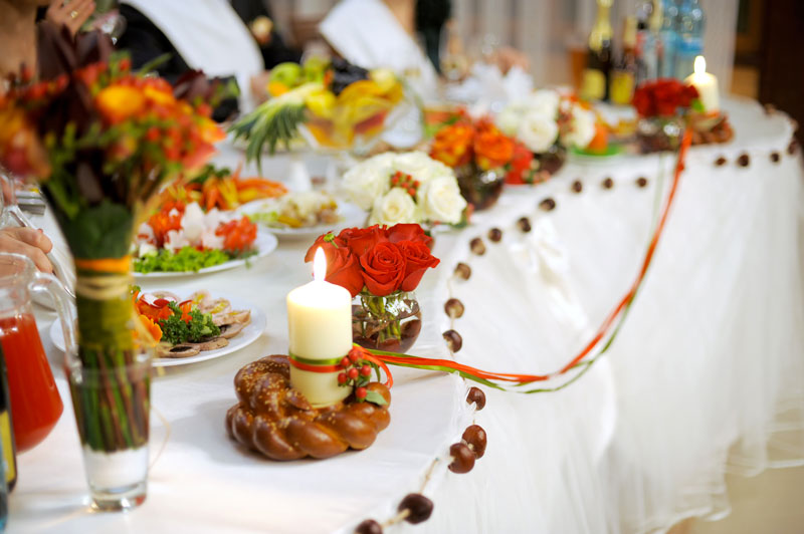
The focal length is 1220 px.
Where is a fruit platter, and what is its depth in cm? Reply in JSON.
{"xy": [322, 107], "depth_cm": 231.6}
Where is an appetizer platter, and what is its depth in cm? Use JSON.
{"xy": [191, 326], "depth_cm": 150.4}
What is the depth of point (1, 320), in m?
1.268
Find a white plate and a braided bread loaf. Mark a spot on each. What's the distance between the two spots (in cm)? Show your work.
White plate: at (203, 355), depth ≈ 145.6 cm
Braided bread loaf: at (294, 416), depth ≈ 128.5 cm
Offset across the image ≈ 13.4 cm
Depth offset = 145.6 − 128.5 = 17.1 cm
Straight-line distance = √(offset across the image² + depth offset²) = √(13.4² + 17.1²) = 21.7 cm
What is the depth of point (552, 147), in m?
2.482
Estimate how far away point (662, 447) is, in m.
2.457
